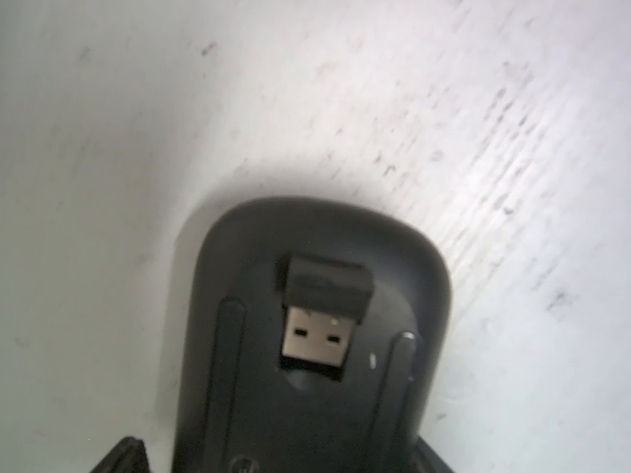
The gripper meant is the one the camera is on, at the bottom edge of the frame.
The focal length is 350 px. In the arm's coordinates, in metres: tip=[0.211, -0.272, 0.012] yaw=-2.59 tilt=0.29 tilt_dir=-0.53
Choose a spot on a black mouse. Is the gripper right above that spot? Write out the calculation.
Black mouse: pixel (311, 433)
Going straight down, the gripper lands at: (272, 451)
Error right in the image ≈ 0.011 m
Error up in the image ≈ 0.019 m
Image right, in the arm's axes = (cos(yaw), sin(yaw)) = (cos(-2.59), sin(-2.59)) = (-0.852, -0.524)
Image up, in the arm's axes = (-sin(yaw), cos(yaw)) = (0.524, -0.852)
Move = error right · image right + error up · image up = 0.011 · (-0.852, -0.524) + 0.019 · (0.524, -0.852) = (0.001, -0.022) m
Goal = tip + move = (0.211, -0.272) + (0.001, -0.022) = (0.212, -0.294) m
Length of the move = √(0.001² + (-0.022)²) = 0.022 m
Lined up (within 0.02 m)? 0.022 ≥ 0.02, so no
